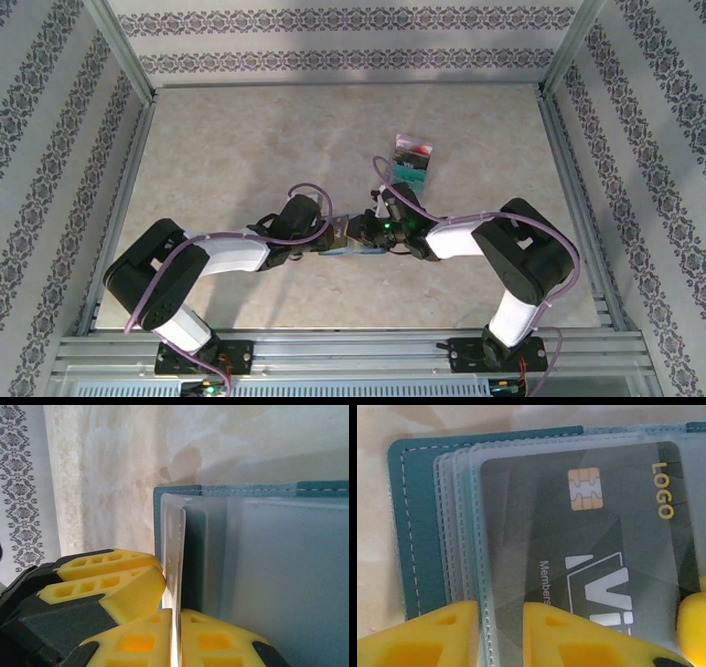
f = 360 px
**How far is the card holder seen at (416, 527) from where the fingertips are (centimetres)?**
3.3 centimeters

